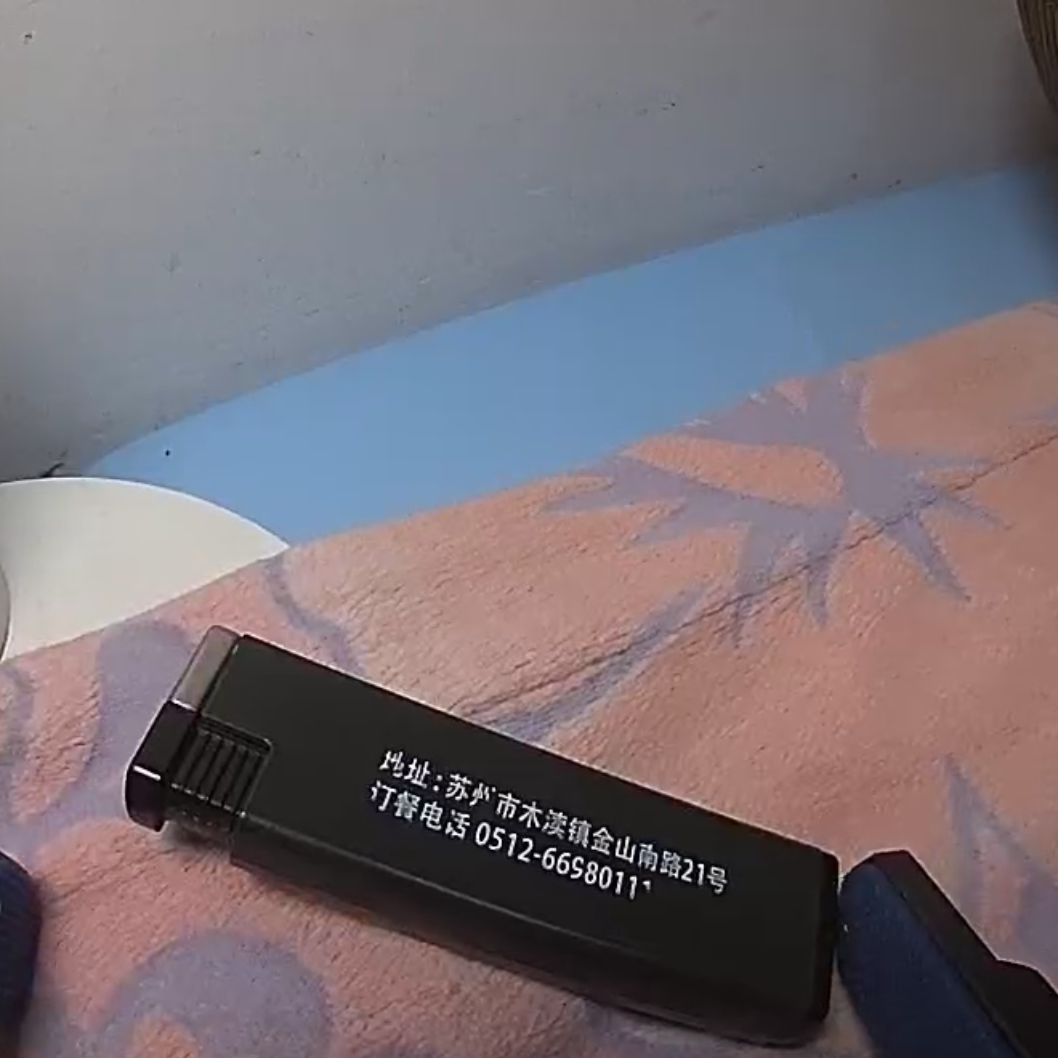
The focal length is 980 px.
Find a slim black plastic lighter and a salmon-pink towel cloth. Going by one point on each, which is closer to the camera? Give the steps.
Slim black plastic lighter: at (488, 863), depth ≈ 9.1 cm
Salmon-pink towel cloth: at (760, 630), depth ≈ 11.8 cm
Compare the depths: 9.1 < 11.8
Answer: slim black plastic lighter
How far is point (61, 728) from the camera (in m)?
0.114
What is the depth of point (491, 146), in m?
0.262
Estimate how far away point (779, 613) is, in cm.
11.9
